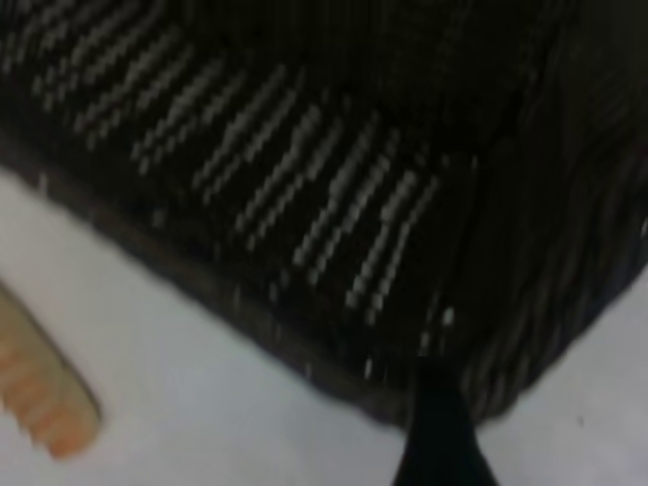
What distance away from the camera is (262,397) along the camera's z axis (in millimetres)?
358

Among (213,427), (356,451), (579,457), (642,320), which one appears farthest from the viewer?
(213,427)

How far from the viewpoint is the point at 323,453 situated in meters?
0.35

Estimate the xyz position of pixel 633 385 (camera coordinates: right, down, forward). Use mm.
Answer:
(121, 53, 240)

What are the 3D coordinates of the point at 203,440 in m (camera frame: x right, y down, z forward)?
(-0.076, 0.127, 0.407)

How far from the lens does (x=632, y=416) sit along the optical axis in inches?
9.68

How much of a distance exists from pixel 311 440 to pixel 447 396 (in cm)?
26.3

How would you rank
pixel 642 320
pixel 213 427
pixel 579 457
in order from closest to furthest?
pixel 642 320
pixel 579 457
pixel 213 427

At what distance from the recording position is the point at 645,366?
234 mm

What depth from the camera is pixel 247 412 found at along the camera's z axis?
372mm

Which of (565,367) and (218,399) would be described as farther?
(218,399)

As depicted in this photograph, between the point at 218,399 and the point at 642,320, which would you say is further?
the point at 218,399

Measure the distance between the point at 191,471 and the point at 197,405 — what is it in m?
0.07

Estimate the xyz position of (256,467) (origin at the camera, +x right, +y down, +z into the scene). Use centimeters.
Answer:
(-3.9, 13.8, 39.1)

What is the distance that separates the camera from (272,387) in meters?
0.35

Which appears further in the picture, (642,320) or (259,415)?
(259,415)

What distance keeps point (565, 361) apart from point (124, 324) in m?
0.27

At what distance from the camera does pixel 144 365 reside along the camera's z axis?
403 mm

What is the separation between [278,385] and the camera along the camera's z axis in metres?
0.35

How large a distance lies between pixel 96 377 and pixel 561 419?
1.012 feet

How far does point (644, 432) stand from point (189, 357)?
24.5 cm

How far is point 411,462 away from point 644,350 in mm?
180

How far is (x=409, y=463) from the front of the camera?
8.8 centimetres
